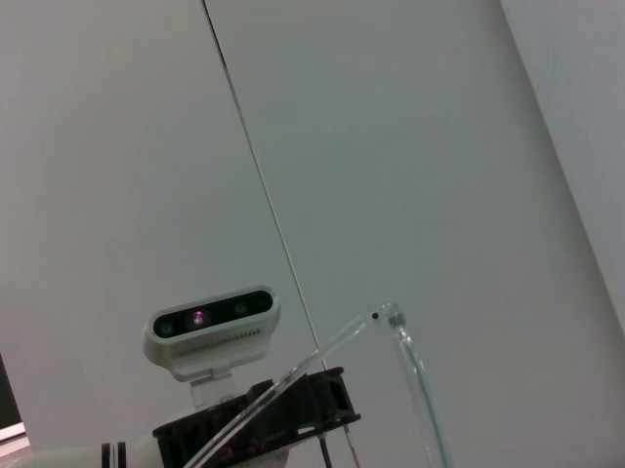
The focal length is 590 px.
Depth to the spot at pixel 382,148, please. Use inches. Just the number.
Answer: 29.1
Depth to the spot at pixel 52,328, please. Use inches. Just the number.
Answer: 29.5
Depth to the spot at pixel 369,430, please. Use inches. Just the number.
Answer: 28.8
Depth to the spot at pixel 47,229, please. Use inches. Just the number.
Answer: 29.7
